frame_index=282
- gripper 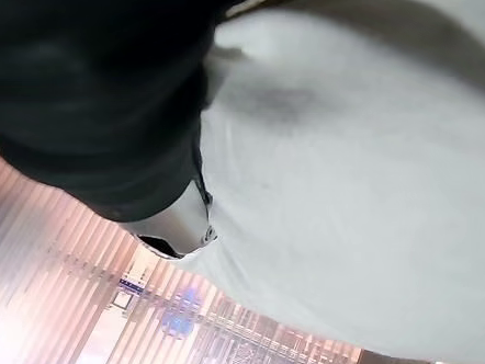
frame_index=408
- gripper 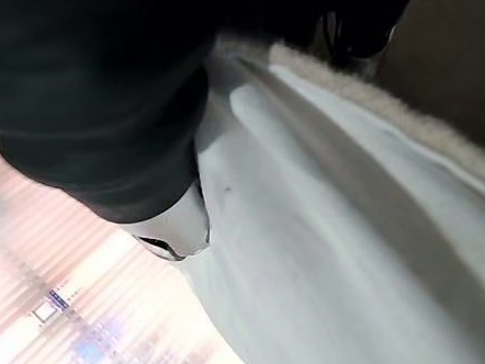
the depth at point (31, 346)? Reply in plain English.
It's 1.12 m away.

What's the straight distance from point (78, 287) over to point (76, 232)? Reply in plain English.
Roughly 0.21 m.

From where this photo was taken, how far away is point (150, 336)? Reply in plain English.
About 1.18 m from the camera.

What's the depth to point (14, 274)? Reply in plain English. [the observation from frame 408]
Roughly 1.21 m.

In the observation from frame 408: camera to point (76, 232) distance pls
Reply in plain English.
About 1.30 m.

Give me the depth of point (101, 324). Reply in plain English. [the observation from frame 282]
1.21 m, roughly.

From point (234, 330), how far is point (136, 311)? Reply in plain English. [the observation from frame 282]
Estimated: 0.37 m.

